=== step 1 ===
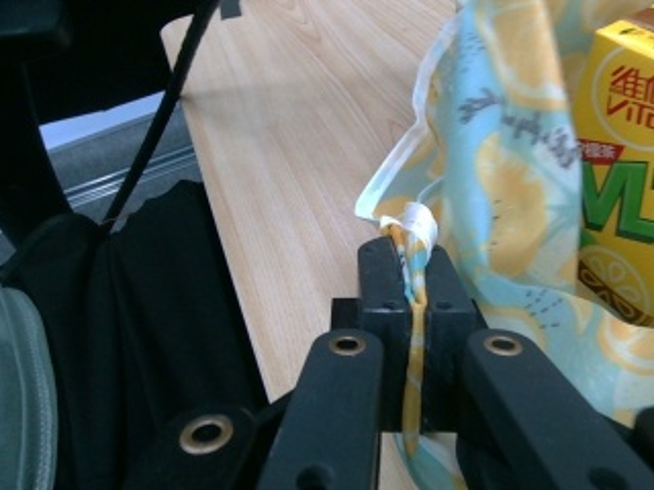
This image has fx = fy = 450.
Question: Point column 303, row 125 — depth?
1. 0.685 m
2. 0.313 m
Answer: 2. 0.313 m

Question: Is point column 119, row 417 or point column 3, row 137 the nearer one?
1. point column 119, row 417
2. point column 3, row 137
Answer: 1. point column 119, row 417

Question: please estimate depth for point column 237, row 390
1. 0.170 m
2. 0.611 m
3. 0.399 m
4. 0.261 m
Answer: 4. 0.261 m

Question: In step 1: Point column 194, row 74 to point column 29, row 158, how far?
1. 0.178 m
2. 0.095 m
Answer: 1. 0.178 m

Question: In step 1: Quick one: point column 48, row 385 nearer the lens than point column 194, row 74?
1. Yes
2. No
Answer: 1. Yes

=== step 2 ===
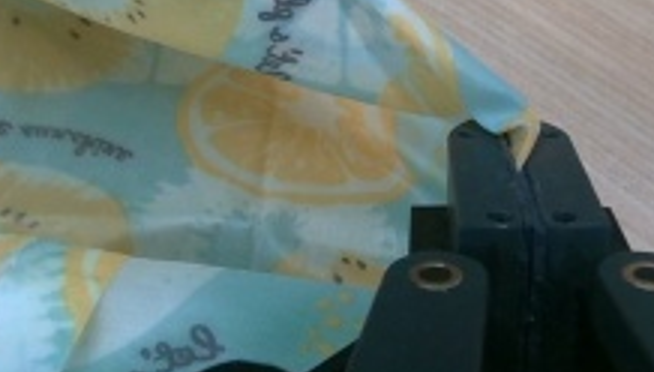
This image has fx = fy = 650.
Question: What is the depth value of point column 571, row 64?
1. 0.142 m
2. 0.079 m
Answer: 1. 0.142 m

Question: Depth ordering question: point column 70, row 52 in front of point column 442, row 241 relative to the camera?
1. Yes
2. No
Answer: 2. No

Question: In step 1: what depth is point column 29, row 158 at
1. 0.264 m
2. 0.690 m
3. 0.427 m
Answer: 3. 0.427 m

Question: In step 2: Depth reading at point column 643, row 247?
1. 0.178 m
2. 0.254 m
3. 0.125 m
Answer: 3. 0.125 m

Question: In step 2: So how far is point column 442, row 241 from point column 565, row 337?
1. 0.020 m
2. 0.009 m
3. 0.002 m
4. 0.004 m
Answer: 1. 0.020 m

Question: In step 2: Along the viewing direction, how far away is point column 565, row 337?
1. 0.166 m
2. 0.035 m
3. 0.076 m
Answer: 3. 0.076 m

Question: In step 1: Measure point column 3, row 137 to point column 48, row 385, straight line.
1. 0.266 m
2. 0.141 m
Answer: 1. 0.266 m

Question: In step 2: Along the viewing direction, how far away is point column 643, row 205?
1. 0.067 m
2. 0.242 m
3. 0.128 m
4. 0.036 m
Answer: 3. 0.128 m

